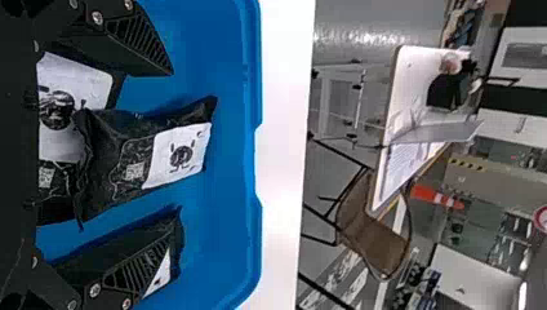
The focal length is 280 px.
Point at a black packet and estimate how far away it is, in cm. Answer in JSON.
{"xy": [145, 149], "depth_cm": 19.9}
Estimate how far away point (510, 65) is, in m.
7.344
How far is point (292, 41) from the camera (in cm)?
37.8
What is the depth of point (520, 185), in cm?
625.1
